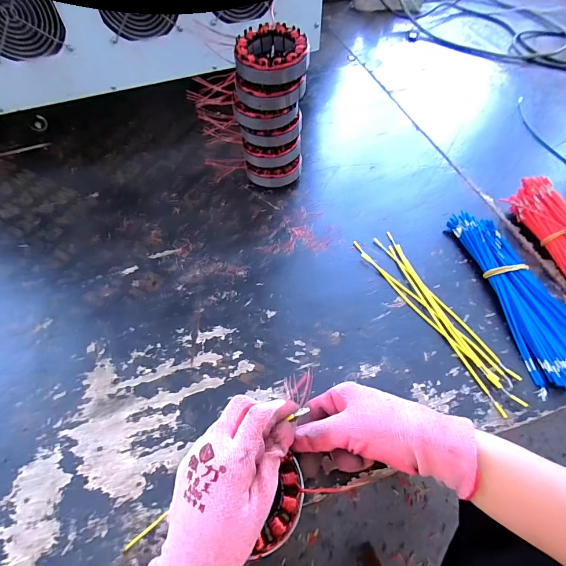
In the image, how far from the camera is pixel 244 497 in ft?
0.75

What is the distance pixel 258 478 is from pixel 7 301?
0.39 metres

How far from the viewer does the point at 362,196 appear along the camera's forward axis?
1.689ft

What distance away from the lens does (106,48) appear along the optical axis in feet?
1.75

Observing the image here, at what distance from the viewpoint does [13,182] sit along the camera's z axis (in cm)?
54.9

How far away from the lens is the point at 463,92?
0.65 metres

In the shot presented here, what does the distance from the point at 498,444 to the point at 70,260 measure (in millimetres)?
515

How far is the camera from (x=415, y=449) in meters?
0.24

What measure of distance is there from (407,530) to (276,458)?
2.259 ft

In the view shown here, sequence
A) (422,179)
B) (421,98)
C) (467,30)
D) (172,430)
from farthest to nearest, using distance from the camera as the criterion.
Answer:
1. (467,30)
2. (421,98)
3. (422,179)
4. (172,430)

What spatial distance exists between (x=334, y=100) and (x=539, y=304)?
0.50m

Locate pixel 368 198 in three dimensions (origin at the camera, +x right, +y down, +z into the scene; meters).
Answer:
(0.130, -0.128, 0.513)

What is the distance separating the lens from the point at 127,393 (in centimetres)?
35.7

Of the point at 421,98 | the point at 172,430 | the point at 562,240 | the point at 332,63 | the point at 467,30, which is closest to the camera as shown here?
the point at 172,430

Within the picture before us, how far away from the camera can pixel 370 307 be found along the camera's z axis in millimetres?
412

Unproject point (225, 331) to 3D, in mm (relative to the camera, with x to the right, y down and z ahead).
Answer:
(-67, 57, 396)

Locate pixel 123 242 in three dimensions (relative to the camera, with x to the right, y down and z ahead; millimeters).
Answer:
(-224, -57, 478)

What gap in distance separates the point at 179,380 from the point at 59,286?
0.712 ft

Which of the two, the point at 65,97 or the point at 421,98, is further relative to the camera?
the point at 421,98

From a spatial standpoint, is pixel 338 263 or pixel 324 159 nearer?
pixel 338 263

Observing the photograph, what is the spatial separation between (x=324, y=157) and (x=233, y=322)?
1.093ft

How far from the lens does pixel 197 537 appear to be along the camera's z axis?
8.61 inches

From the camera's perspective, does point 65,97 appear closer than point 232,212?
No
